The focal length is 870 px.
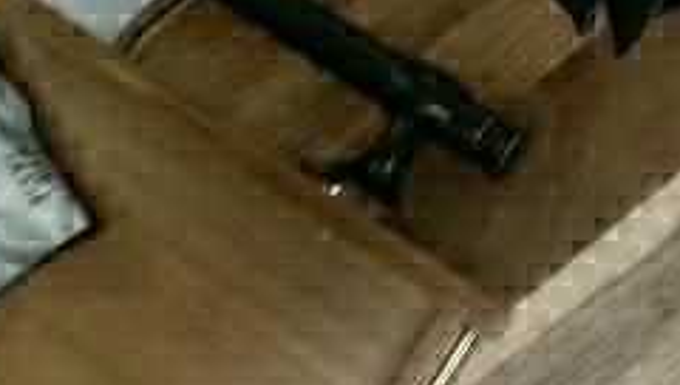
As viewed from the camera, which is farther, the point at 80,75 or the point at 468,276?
the point at 80,75

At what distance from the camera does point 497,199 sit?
39.4cm

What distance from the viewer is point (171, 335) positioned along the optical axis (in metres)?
0.395

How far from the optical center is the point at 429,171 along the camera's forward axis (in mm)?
402

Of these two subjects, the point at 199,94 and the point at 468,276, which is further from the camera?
the point at 199,94

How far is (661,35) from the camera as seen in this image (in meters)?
0.390

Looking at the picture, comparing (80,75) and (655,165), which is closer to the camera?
(655,165)

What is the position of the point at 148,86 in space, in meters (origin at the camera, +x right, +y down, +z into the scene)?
(-0.072, -0.040, 0.341)

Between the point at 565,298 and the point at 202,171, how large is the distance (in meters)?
0.173

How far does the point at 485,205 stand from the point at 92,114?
0.611ft

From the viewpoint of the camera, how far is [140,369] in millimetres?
395

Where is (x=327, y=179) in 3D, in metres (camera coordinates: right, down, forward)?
(-0.005, -0.005, 0.320)

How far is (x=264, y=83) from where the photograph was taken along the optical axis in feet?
1.383

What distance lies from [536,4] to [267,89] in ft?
0.438

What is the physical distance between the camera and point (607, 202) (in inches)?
15.08

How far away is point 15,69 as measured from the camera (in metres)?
0.430

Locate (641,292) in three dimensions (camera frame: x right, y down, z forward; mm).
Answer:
(132, 44, 373)

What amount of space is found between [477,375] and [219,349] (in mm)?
113

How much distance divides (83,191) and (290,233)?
98mm

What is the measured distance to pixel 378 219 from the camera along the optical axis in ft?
1.001

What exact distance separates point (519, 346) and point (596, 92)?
0.122 meters
